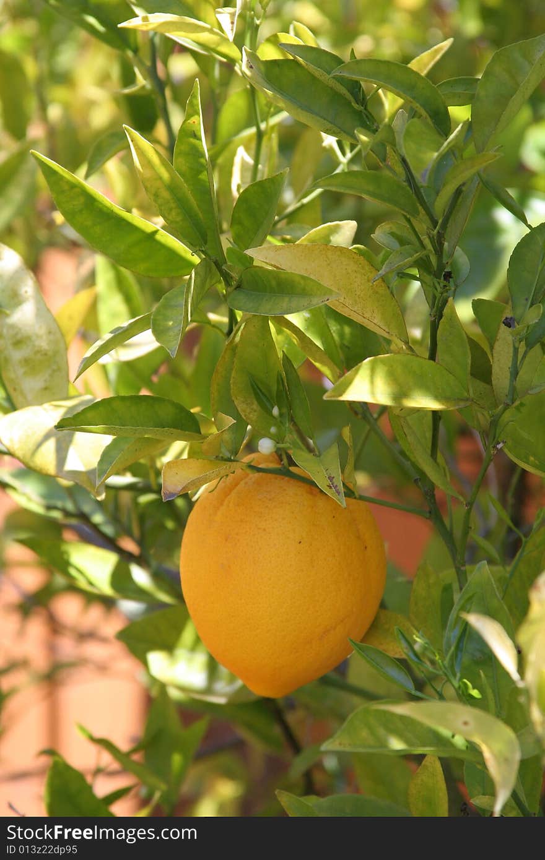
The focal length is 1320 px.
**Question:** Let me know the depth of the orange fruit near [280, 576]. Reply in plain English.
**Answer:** Judging by eye, the orange fruit near [280, 576] is 46.6 cm from the camera.

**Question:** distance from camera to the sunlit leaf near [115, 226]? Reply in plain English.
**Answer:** Seen from the camera, the sunlit leaf near [115, 226] lies at a depth of 46.0 cm.

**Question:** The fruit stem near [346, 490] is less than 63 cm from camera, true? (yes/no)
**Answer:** yes

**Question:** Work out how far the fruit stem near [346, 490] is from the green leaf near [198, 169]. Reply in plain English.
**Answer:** The distance from the fruit stem near [346, 490] to the green leaf near [198, 169] is 12.9 cm.

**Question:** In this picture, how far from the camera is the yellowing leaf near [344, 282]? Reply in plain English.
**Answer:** The distance between the camera and the yellowing leaf near [344, 282] comes out to 44.6 cm.

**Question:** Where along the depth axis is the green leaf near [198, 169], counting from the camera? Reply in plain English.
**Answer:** The green leaf near [198, 169] is at a depth of 45.4 cm.

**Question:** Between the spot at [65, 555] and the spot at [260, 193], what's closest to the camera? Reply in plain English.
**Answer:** Measured from the camera, the closer of the spot at [65, 555] and the spot at [260, 193] is the spot at [260, 193].

